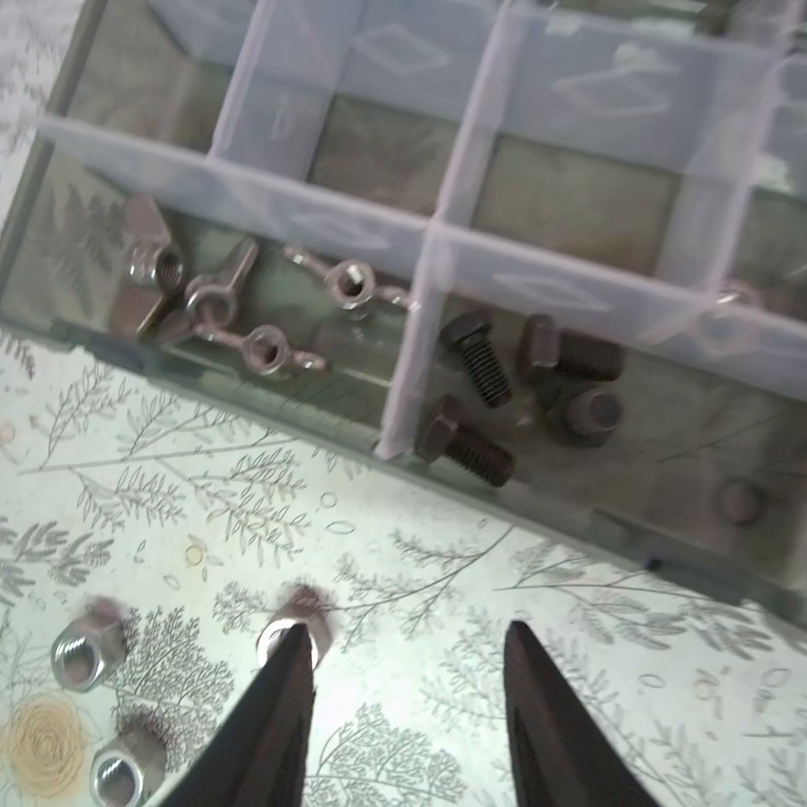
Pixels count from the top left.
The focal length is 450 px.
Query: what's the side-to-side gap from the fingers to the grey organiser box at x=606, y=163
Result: Probably 0.075 metres to the right.
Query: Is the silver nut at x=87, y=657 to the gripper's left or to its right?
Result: From what I can see, left.
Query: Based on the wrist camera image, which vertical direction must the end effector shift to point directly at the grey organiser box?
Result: Move the hand up.
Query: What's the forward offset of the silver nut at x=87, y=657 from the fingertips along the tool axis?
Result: That'd be 0.057 metres.
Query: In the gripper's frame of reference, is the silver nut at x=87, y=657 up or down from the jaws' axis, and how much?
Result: Go 0.084 metres down.
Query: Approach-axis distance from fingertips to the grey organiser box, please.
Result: 0.133 metres more.
